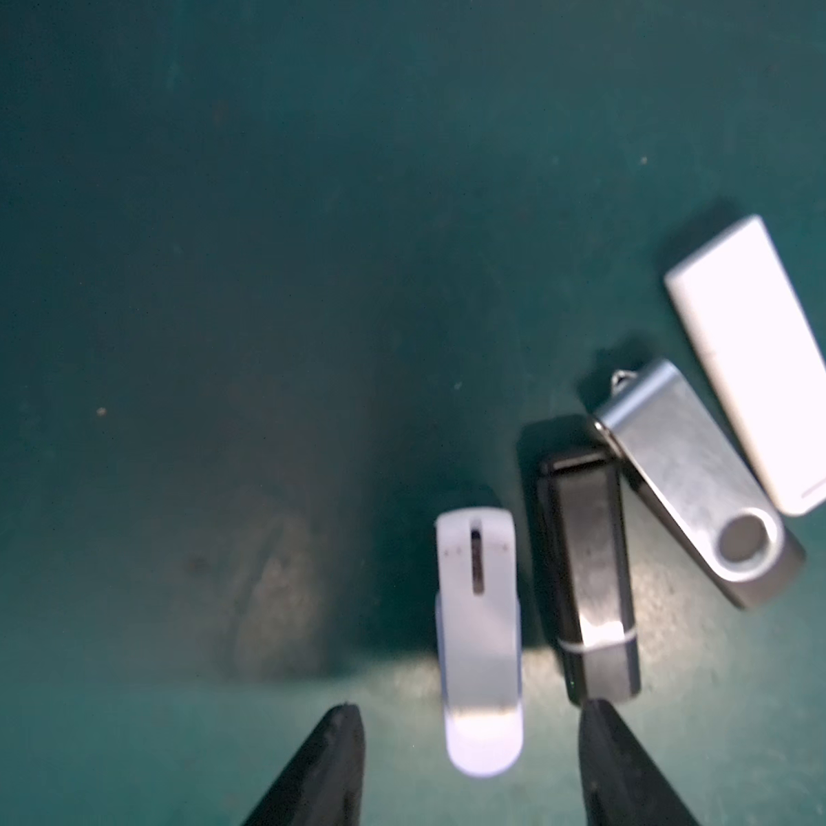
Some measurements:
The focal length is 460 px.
need width of the white flash drive at (732, 294)
Answer in centimetres. ~2.1 centimeters.
how long the white flash drive at (732, 294) is (centimetres)? ~5.7 centimeters.
